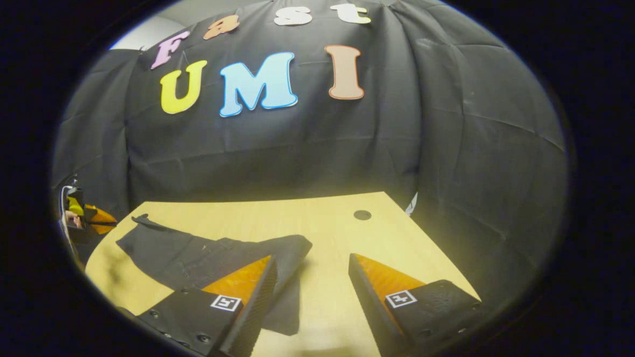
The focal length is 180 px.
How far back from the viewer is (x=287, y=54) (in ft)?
1.97

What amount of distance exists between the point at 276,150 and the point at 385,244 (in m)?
0.61

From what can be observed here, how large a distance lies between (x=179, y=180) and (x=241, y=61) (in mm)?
794

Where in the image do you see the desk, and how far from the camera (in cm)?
(332, 225), 50.5 cm

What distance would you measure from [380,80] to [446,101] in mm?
335

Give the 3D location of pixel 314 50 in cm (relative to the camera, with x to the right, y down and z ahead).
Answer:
(-0.7, -67.6, 59.8)

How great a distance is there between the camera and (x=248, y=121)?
2.301 ft

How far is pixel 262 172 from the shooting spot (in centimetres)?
78.0

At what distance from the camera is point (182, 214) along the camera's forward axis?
0.56m

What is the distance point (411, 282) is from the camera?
0.265 ft

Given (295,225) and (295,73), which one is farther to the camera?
(295,73)

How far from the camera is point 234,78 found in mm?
628

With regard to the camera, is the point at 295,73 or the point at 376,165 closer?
the point at 295,73

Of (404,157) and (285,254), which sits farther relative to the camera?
(404,157)

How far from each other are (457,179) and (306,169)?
0.67m

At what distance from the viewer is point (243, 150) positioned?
2.428 feet

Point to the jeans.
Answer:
(202, 262)

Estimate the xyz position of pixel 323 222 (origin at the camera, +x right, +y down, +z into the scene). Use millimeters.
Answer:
(19, 156, 518)

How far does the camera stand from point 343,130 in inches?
29.40
